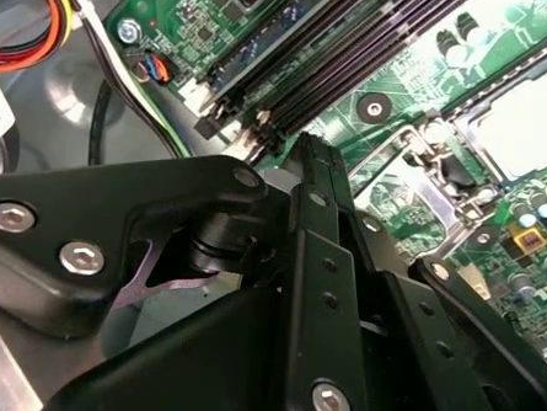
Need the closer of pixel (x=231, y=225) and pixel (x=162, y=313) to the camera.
Pixel (x=231, y=225)
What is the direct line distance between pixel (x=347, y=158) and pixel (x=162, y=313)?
Approximately 0.11 m
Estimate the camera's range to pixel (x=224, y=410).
Approximately 0.06 m
